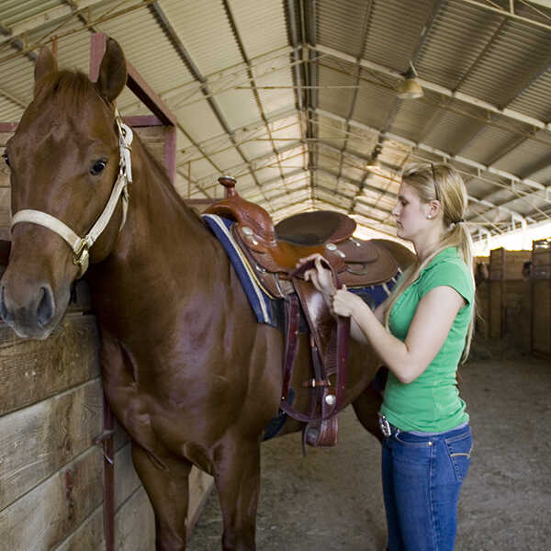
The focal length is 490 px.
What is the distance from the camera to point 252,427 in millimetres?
1555

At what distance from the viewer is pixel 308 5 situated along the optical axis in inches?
317

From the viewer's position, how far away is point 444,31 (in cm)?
720

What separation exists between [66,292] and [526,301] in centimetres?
858

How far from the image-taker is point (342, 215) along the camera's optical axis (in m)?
2.48

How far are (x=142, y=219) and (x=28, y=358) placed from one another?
445 mm

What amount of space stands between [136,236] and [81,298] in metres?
0.41

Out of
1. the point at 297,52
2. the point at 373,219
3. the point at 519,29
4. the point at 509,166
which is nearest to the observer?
the point at 519,29

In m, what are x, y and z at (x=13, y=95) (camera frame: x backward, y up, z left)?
(-6.95, 2.59, 3.76)

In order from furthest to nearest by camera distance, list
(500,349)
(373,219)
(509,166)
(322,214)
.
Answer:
(373,219) > (509,166) > (500,349) > (322,214)

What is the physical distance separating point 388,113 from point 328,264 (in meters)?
10.8

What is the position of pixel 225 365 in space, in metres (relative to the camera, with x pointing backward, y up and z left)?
(-1.46, -0.27, 0.15)

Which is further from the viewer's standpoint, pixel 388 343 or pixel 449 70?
pixel 449 70

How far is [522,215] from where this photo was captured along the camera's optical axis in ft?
52.0

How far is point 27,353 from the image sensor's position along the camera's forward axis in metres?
1.18

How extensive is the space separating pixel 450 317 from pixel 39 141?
1036mm

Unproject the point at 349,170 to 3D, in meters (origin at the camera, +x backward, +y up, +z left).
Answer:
(-18.27, 3.96, -2.78)

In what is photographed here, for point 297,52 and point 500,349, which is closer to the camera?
point 500,349

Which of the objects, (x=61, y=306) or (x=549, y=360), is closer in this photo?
(x=61, y=306)

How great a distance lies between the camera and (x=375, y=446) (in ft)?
12.6

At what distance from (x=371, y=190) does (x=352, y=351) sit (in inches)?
724

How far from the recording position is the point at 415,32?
24.8 feet

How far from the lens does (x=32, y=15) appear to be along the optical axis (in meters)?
5.62
